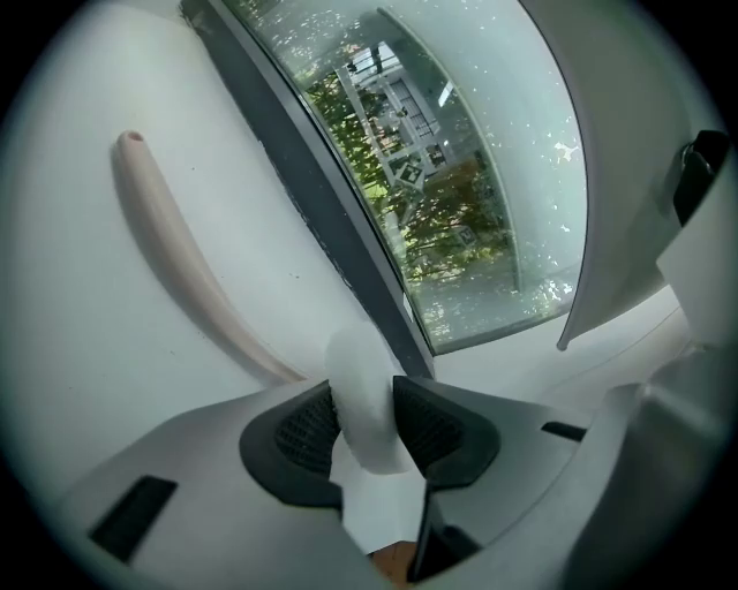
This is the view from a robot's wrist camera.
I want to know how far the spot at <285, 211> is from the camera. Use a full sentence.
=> The estimated depth of the spot at <285, 211> from the camera is 14.0 centimetres.
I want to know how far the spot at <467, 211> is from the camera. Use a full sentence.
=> The estimated depth of the spot at <467, 211> from the camera is 27.1 centimetres.
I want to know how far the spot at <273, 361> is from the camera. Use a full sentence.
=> The estimated depth of the spot at <273, 361> from the camera is 9.9 centimetres.
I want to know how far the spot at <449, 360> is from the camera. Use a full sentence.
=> The estimated depth of the spot at <449, 360> from the camera is 36.0 centimetres.
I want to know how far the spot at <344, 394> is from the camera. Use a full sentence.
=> The estimated depth of the spot at <344, 394> from the camera is 8.8 centimetres.
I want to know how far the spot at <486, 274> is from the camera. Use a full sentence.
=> The estimated depth of the spot at <486, 274> from the camera is 31.8 centimetres.
